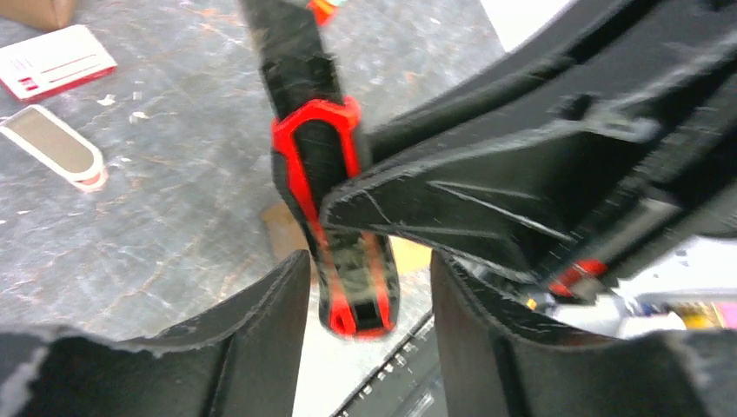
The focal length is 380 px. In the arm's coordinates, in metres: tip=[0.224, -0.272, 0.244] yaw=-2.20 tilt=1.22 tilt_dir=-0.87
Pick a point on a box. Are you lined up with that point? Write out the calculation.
Box: pixel (47, 22)
Where the gripper would land, going straight down: (369, 256)
Offset right in the image: about -0.160 m
Offset up in the image: about 0.195 m
Image right, in the arm's axes = (cos(yaw), sin(yaw)) = (cos(-2.20), sin(-2.20)) = (-0.589, -0.808)
Image up, in the arm's axes = (-sin(yaw), cos(yaw)) = (0.808, -0.589)
Move = offset right * image right + offset up * image up = -0.160 * (-0.589, -0.808) + 0.195 * (0.808, -0.589) = (0.252, 0.014) m
New position = tip + move = (0.224, -0.272) + (0.252, 0.014) = (0.476, -0.258) m
Distance to move = sqrt(0.252^2 + 0.014^2) = 0.252 m
Lined up (within 0.02 m)? 0.252 >= 0.02, so no
